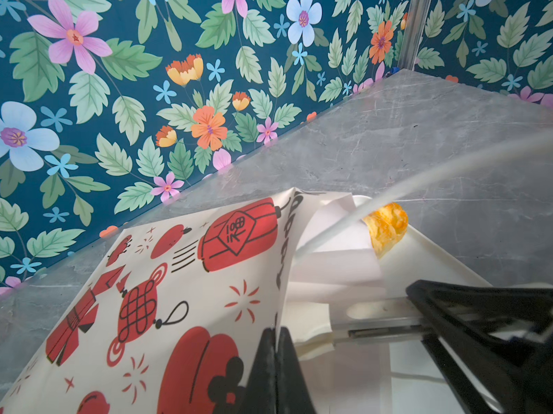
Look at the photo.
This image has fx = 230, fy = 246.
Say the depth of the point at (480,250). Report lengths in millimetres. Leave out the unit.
297
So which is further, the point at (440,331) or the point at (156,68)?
point at (156,68)
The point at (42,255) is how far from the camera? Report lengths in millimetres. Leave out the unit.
400
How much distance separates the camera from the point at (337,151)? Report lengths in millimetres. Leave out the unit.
466
